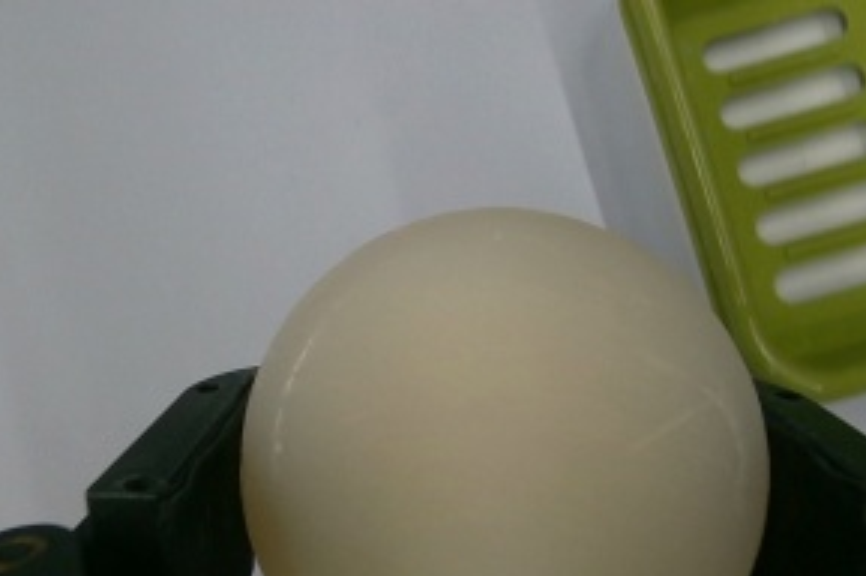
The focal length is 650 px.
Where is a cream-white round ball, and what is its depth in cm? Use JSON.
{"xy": [504, 448], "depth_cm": 7.3}
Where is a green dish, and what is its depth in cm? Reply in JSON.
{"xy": [858, 112], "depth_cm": 18.3}
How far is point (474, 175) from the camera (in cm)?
19.5
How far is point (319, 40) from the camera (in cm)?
20.0
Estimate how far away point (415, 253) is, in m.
0.078
